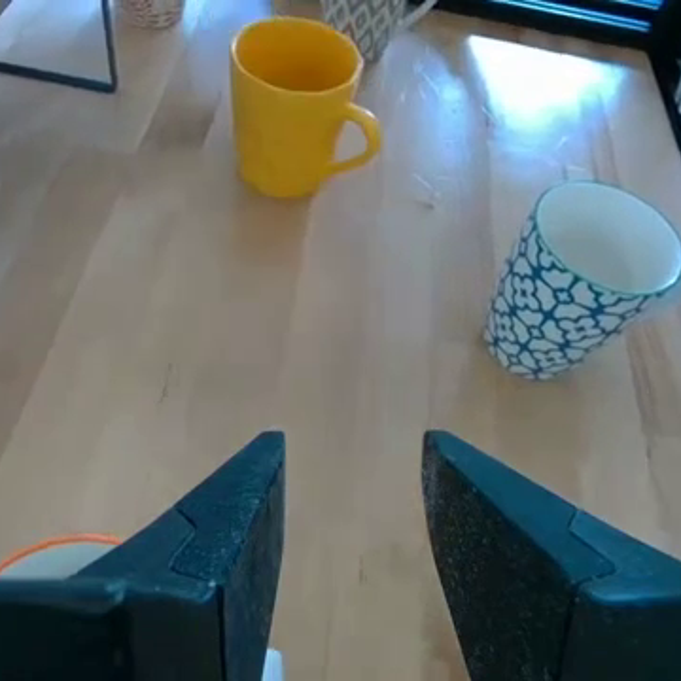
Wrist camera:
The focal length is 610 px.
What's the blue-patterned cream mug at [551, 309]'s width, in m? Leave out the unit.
0.082

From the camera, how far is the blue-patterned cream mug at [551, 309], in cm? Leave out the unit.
33.8

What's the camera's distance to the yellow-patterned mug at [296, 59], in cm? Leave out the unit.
45.1

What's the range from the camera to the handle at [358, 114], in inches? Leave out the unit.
16.7

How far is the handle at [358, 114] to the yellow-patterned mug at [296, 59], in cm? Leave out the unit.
7.3

